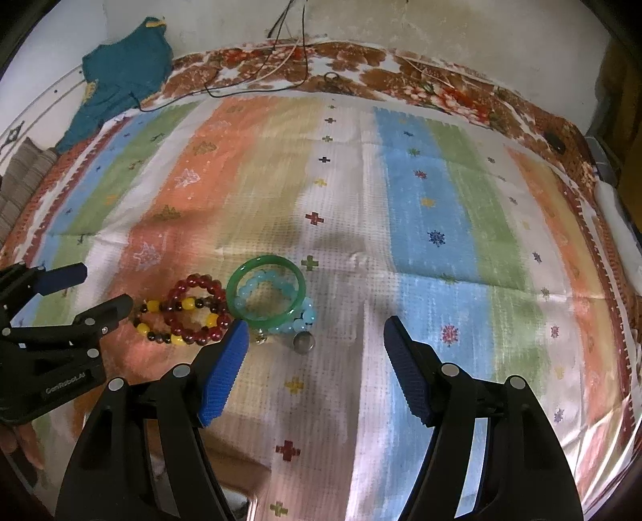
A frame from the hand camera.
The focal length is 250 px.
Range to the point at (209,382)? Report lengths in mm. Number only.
71
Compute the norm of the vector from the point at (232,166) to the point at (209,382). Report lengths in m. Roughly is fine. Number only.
0.31
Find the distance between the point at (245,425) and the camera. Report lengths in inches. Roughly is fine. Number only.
6
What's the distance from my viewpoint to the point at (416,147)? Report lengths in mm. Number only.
357
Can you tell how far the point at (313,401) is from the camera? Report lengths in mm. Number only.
173
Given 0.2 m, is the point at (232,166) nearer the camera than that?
no
